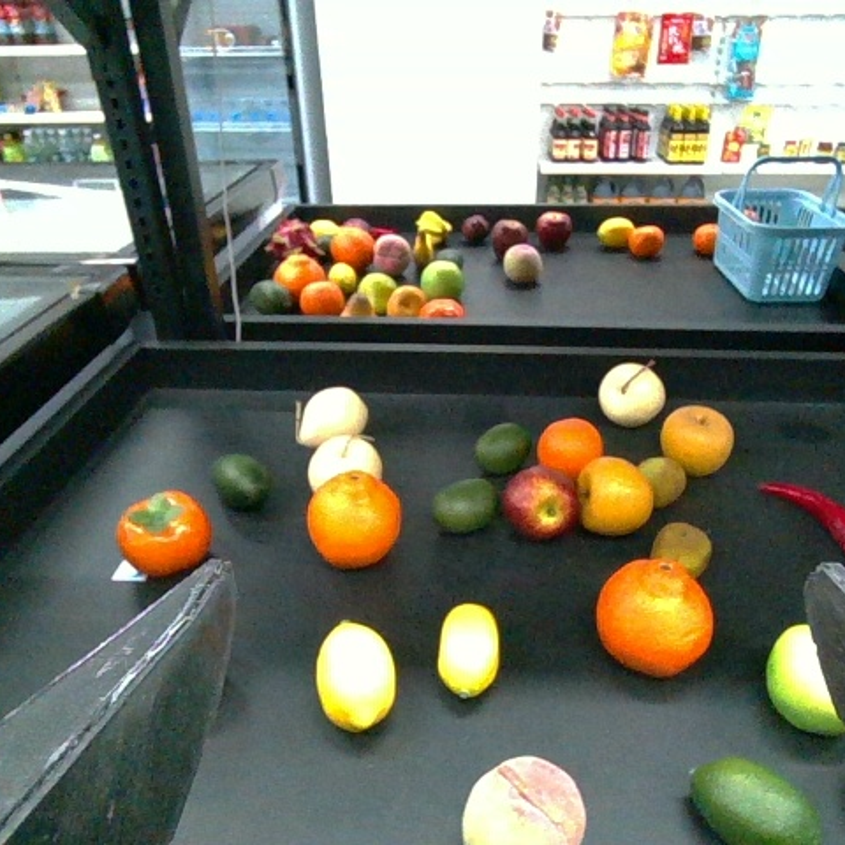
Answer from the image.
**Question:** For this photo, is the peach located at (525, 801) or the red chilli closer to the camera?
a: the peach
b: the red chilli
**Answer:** a: the peach

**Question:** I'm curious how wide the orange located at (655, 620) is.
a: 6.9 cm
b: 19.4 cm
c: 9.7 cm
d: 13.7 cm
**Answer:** c: 9.7 cm

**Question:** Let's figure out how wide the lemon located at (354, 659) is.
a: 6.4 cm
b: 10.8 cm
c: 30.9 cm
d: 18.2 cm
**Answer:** a: 6.4 cm

